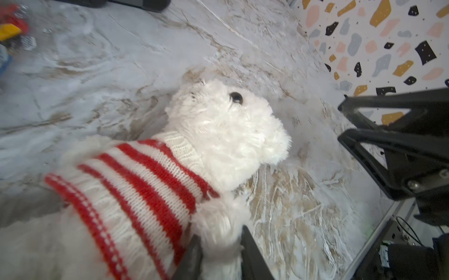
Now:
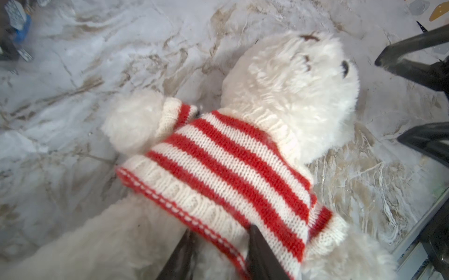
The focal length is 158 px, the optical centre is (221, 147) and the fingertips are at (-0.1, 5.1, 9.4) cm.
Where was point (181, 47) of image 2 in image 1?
[153, 95]
